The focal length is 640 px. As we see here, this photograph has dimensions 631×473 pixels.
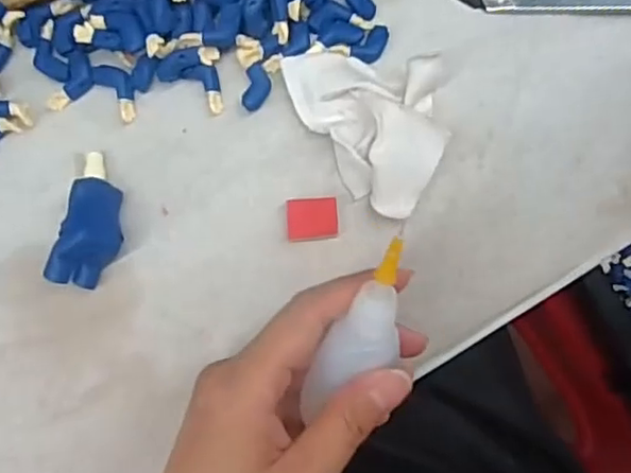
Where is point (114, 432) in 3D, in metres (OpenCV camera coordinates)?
(-0.088, 0.086, 0.281)

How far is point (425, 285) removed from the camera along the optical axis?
0.284 metres

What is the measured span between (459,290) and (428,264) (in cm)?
1.8

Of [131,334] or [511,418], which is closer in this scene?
[131,334]

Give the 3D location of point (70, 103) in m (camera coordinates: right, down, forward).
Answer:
(-0.110, -0.060, 0.289)

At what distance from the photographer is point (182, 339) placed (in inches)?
11.16

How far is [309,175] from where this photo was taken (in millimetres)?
289

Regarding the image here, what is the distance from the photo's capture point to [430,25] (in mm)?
298

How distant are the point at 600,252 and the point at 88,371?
0.233 m

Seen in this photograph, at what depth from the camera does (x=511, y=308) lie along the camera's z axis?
28.7cm

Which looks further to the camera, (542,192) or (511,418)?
(511,418)

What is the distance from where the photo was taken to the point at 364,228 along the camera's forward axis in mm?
286

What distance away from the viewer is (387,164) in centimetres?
27.5

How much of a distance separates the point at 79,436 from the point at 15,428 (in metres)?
0.027

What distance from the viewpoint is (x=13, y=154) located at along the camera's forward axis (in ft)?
0.940

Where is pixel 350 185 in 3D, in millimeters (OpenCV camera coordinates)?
(15, -23, 288)

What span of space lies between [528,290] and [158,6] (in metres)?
0.203

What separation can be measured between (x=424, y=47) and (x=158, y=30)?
119mm

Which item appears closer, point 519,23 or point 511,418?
point 519,23

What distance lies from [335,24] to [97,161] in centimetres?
12.3

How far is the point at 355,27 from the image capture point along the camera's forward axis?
0.290 meters
